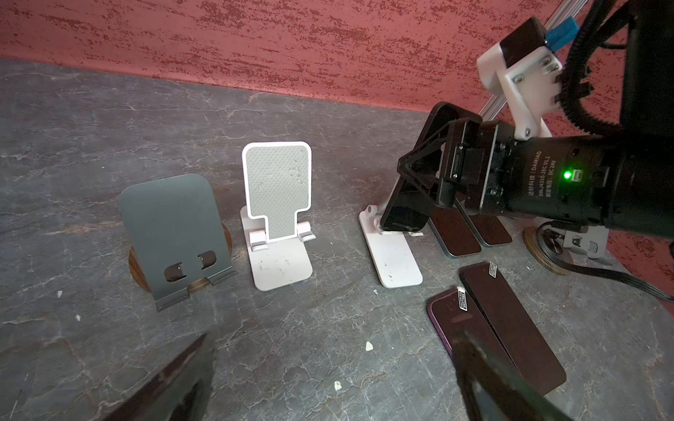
**Answer this for the image: the small white label at column 462, row 299 closer to the camera than the green light at column 567, row 174?
A) Yes
B) No**
B

**For the gray stand at column 171, row 225 and the motor at column 546, row 178, whose distance to the camera is larger?
A) the motor
B) the gray stand**
B

**What depth does the camera see the phone at column 402, row 213 at?
A) 11 inches
B) 21 inches
C) 40 inches
D) 74 inches**
A

**depth of the spot at pixel column 282, row 349
A) 6 inches
B) 9 inches**
B

**The motor at column 546, row 178 and the spot at pixel column 75, row 178: distance?
A) 18 inches
B) 37 inches**
A

**Can you tell how far the spot at pixel column 77, row 187 is from the camera?
A) 11 inches
B) 6 inches**
A

**What depth does the camera see the spot at pixel column 75, row 178 at?
A) 5 inches
B) 17 inches
C) 11 inches
D) 7 inches**
C

